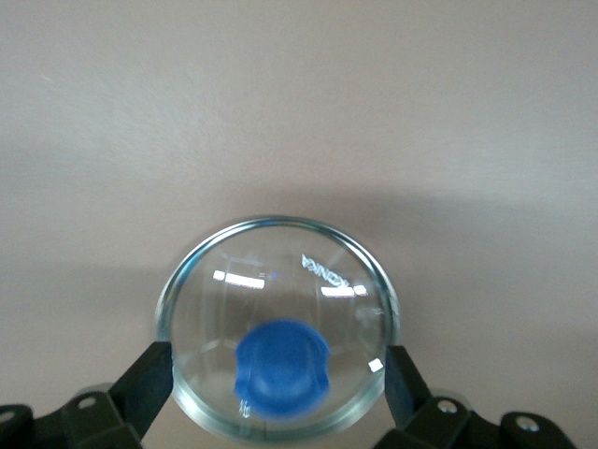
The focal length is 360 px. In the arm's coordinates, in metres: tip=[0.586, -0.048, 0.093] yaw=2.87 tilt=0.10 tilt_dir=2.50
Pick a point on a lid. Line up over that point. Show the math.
Lid: at (281, 271)
Going straight down, the gripper lands at: (277, 329)
Gap right in the image ~ 0.006 m
Gap up in the image ~ 0.020 m
Image right, in the arm's axes = (cos(yaw), sin(yaw)) = (cos(2.87), sin(2.87)) = (-0.963, 0.268)
Image up, in the arm's axes = (-sin(yaw), cos(yaw)) = (-0.268, -0.963)
Move = gap right * image right + gap up * image up = 0.006 * (-0.963, 0.268) + 0.020 * (-0.268, -0.963) = (-0.011, -0.018) m
Target = tip + move = (0.586, -0.048) + (-0.011, -0.018) = (0.575, -0.066) m
Length of the move = sqrt((-0.011)**2 + (-0.018)**2) = 0.021 m
Lined up to begin with (within 0.02 m)? 0.021 >= 0.02, so no
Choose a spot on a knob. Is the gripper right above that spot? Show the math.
Knob: at (281, 368)
Going straight down, the gripper lands at: (277, 329)
Gap right in the image ~ 0.002 m
Gap up in the image ~ -0.022 m
Image right, in the arm's axes = (cos(yaw), sin(yaw)) = (cos(2.87), sin(2.87)) = (-0.963, 0.268)
Image up, in the arm's axes = (-sin(yaw), cos(yaw)) = (-0.268, -0.963)
Move = gap right * image right + gap up * image up = 0.002 * (-0.963, 0.268) + (-0.022) * (-0.268, -0.963) = (0.004, 0.022) m
Target = tip + move = (0.586, -0.048) + (0.004, 0.022) = (0.590, -0.026) m
Length of the move = sqrt(0.004**2 + 0.022**2) = 0.022 m
Lined up (within 0.02 m)? 0.022 >= 0.02, so no
